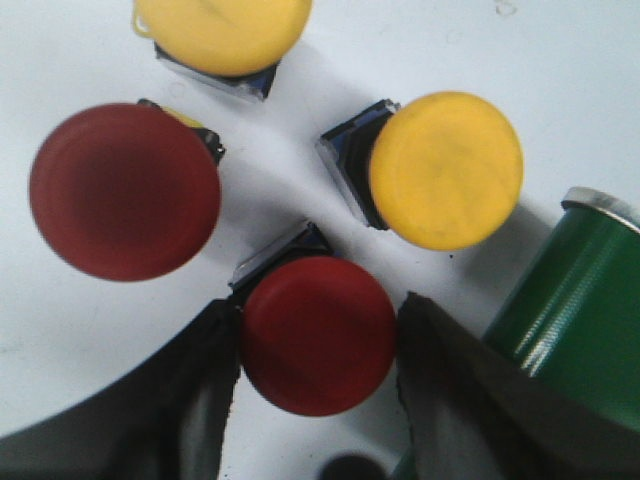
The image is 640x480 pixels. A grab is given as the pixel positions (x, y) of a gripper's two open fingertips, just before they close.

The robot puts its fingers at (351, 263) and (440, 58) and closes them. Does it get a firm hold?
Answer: Yes

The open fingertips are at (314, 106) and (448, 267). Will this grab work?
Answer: Yes

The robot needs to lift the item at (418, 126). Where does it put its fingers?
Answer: [[396, 267], [418, 64]]

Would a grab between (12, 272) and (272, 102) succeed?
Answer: Yes

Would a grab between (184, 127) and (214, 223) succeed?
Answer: No

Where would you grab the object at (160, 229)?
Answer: [[92, 74], [198, 286]]

